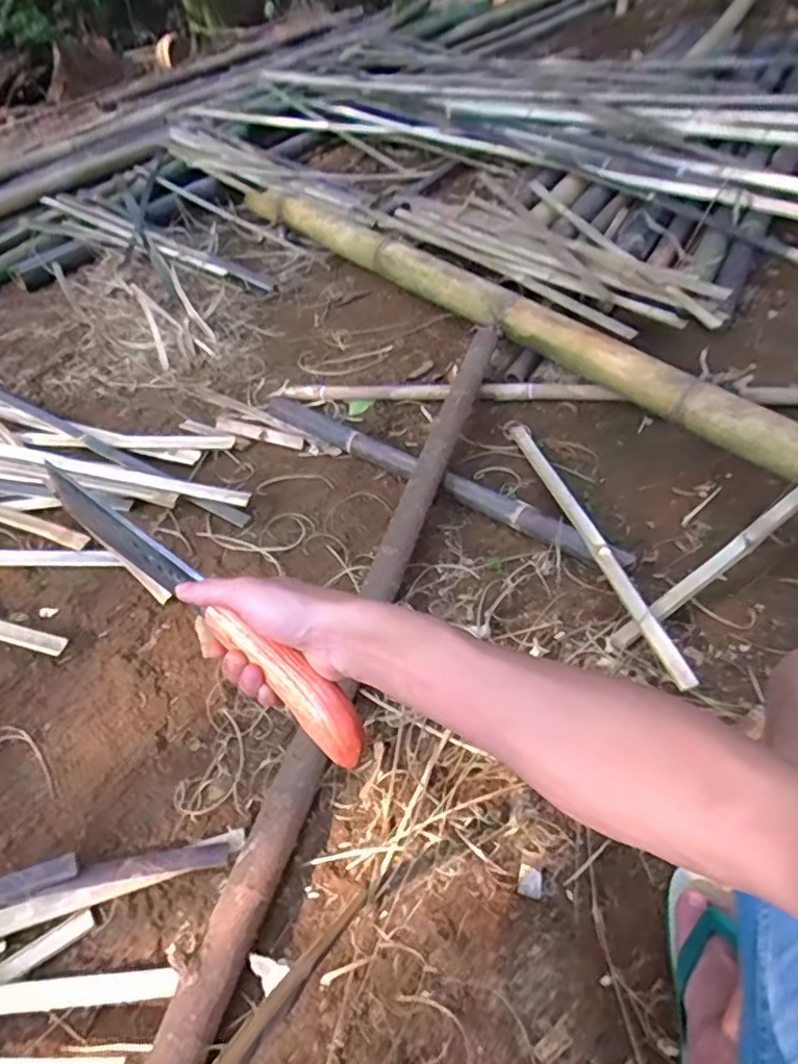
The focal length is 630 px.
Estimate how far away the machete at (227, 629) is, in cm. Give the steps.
Edge pixels: (48, 467), (360, 760)
True size ≈ 33.3 cm
Apparent size = √((360 - 48)² + (760 - 467)²) = 428 px
Depth = focal length · true size / apparent size = 630 · 33.3 / 428 = 49.0 cm
